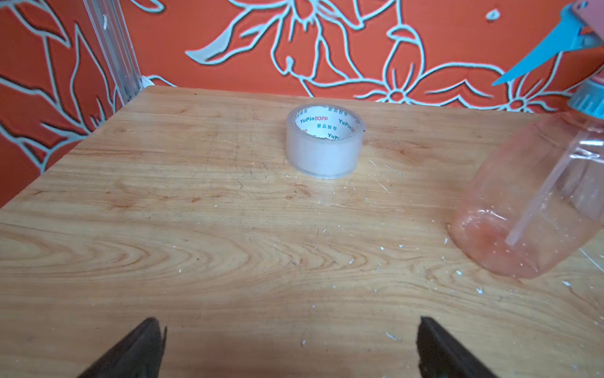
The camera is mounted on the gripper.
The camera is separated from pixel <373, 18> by 40.5 cm.
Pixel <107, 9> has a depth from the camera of 36.5 cm.
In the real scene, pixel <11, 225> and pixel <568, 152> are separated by 43.8 cm, point to point.
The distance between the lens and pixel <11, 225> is 21.7 cm.
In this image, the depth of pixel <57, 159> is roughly 32.5 cm.
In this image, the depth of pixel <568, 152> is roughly 16.8 cm.
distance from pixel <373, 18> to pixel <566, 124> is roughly 32.4 cm
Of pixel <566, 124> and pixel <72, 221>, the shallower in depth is pixel <566, 124>.
